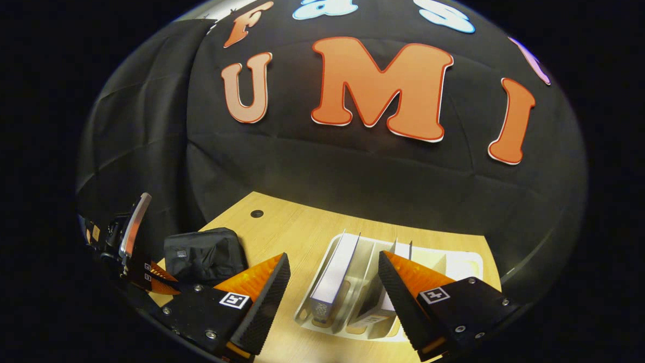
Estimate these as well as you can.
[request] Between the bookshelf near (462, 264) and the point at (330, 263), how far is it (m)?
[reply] 0.269 m
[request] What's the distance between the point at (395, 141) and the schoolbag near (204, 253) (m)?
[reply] 0.615 m
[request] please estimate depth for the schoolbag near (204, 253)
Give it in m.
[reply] 0.354 m
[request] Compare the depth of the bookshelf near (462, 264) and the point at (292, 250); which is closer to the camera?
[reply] the bookshelf near (462, 264)
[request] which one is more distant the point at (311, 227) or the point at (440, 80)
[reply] the point at (311, 227)
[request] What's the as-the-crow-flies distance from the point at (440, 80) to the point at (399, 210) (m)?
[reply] 0.471 m
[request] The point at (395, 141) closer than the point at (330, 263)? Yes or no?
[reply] no
